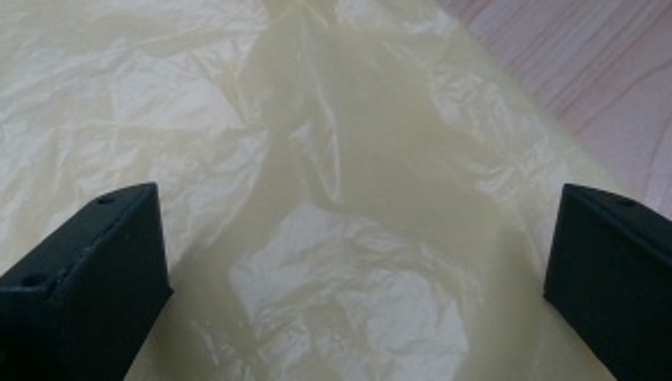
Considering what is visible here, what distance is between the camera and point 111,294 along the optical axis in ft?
0.237

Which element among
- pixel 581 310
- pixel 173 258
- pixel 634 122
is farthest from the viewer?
pixel 634 122

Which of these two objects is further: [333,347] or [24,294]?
[333,347]

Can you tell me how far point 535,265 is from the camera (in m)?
0.108

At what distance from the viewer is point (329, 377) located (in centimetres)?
9.5

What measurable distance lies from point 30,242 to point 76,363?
0.177ft

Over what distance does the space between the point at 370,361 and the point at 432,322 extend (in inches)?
0.59

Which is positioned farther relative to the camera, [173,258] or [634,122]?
[634,122]

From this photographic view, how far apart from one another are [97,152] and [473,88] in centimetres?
9.4

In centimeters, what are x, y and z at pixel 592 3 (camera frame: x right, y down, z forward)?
(7.3, -5.3, 14.5)

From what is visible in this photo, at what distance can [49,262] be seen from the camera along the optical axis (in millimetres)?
66

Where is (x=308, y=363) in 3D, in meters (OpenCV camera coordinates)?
(-0.005, 0.034, 0.096)

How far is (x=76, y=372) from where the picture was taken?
63mm

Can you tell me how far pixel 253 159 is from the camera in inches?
4.60

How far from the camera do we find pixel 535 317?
0.103 meters

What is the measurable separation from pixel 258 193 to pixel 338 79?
0.125ft

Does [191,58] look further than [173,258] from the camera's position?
Yes

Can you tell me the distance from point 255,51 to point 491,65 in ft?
0.204

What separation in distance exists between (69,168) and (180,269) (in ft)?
0.123

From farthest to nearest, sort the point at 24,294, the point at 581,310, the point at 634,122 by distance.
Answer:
the point at 634,122
the point at 581,310
the point at 24,294

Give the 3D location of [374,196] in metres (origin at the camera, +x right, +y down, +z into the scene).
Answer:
(0.009, 0.001, 0.114)

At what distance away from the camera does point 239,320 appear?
99 millimetres

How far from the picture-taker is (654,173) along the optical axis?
120 mm
